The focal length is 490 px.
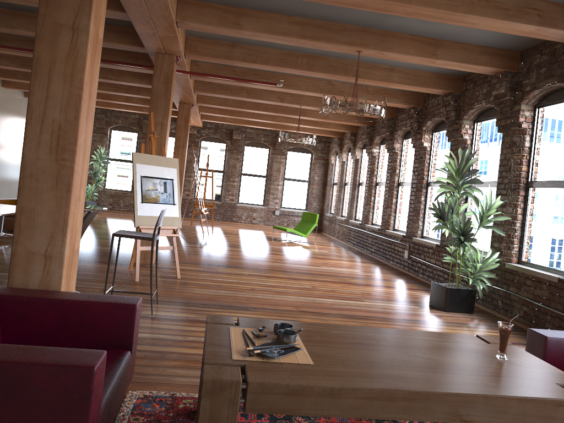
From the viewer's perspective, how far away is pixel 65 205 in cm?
275

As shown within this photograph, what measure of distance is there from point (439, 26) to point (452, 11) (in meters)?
1.15

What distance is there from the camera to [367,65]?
24.6 feet

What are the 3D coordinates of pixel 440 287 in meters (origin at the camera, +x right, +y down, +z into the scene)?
(2.02, 1.25, 6.23)

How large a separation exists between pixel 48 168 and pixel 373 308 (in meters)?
4.21

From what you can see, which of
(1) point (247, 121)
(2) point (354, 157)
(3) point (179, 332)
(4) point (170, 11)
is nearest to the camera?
(3) point (179, 332)

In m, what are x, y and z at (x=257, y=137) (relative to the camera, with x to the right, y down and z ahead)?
(-0.83, -1.73, 16.51)

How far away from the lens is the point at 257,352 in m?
2.12

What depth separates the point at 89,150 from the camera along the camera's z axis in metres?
3.01

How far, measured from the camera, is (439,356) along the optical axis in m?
2.41

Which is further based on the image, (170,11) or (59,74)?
(170,11)

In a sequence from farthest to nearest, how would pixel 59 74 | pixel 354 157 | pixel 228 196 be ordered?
1. pixel 228 196
2. pixel 354 157
3. pixel 59 74

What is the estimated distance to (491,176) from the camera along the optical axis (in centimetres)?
706

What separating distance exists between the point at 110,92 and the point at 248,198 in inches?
258

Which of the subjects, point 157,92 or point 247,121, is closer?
point 157,92

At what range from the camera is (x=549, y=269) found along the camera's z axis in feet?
18.3

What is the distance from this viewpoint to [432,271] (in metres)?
8.13

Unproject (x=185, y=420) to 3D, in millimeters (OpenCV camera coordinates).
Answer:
(-511, 1224, 2579)

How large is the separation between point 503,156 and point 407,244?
3.20 meters

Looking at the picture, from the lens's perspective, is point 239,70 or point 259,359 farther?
point 239,70

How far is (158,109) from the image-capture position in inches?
280

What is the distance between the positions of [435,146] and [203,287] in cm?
524

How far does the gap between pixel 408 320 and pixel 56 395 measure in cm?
438
